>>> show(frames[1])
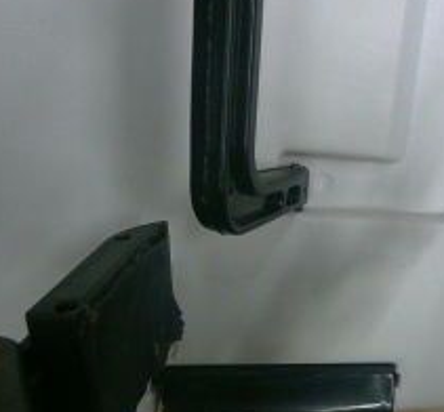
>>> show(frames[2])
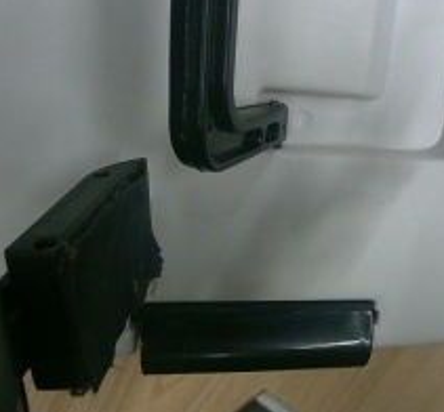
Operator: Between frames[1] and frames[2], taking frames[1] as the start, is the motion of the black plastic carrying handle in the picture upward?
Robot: Yes
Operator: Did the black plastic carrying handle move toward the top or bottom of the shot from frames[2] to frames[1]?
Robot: Bottom
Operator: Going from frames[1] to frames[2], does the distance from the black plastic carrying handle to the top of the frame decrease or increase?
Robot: Decrease
